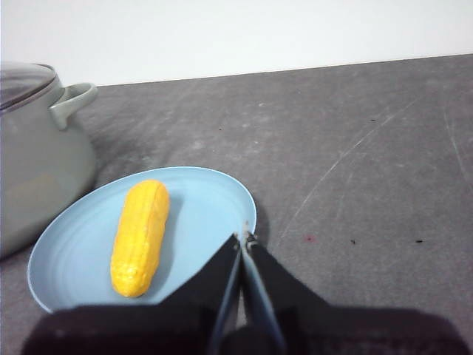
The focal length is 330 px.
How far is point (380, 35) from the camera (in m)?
0.670
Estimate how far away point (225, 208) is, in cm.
34.3
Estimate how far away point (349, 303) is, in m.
0.241
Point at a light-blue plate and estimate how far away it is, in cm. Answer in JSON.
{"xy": [212, 206], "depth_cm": 35.0}
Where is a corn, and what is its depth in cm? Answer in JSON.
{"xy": [138, 238], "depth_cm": 27.2}
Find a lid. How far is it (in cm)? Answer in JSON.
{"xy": [28, 74], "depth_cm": 40.3}
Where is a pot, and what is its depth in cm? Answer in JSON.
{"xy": [48, 157], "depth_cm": 32.1}
